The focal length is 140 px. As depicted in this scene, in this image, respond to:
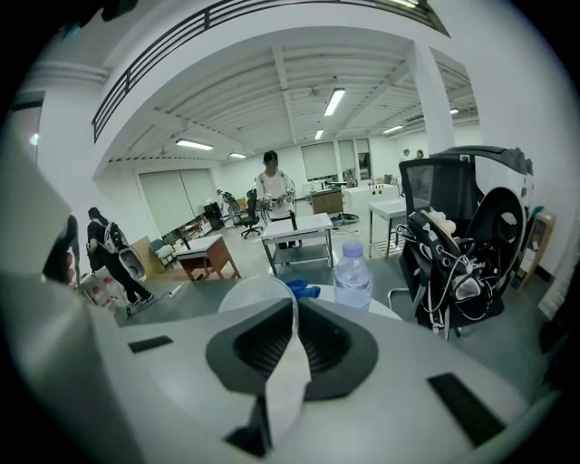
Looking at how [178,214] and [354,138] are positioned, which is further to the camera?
[354,138]

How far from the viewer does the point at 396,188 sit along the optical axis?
3242 mm

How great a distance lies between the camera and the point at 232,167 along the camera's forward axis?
506.5cm

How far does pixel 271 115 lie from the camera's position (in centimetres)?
271.3

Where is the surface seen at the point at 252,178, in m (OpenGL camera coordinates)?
(-1.776, 2.089, -5.170)

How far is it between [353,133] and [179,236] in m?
7.053

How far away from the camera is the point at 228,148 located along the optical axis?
3998mm

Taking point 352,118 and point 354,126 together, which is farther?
point 354,126

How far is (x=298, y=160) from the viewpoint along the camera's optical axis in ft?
16.755

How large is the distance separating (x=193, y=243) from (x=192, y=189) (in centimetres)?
384.2

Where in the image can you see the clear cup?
[251,295]

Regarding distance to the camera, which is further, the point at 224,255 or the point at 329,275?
the point at 224,255

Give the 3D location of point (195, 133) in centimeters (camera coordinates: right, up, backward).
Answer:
(-231.4, 222.2, -229.8)

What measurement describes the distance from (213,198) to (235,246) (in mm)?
3293

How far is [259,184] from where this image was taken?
1.617 meters

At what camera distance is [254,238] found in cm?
330.6

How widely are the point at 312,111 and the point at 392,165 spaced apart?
395.0 cm

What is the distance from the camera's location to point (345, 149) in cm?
486.0
